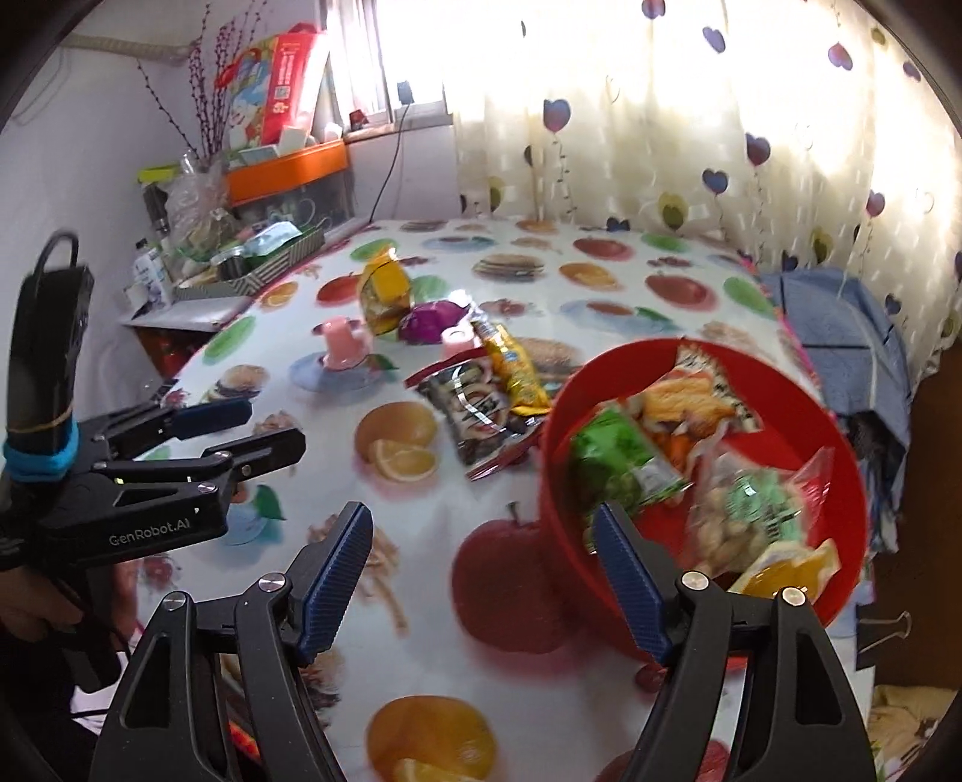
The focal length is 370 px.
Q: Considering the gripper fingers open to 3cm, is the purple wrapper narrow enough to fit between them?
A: nope
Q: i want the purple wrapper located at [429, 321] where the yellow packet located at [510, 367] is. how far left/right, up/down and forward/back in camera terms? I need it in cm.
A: right: 7.0cm, down: 5.0cm, back: 5.8cm
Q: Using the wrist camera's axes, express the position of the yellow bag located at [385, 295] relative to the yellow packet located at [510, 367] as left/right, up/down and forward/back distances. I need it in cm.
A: left: 10.9cm, up: 7.0cm, forward: 3.5cm
